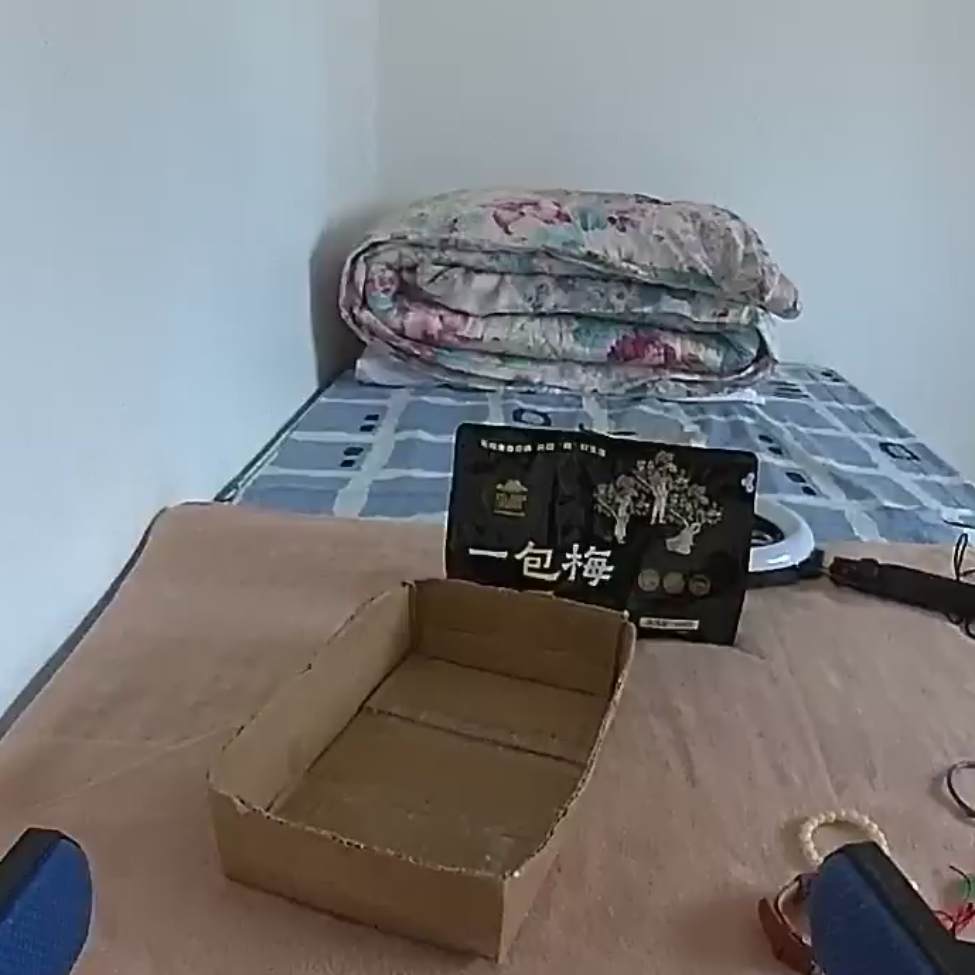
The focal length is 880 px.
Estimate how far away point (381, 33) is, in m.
1.54
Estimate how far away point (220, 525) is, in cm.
81.2
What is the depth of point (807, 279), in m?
1.69
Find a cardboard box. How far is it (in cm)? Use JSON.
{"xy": [402, 790], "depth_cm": 49.7}
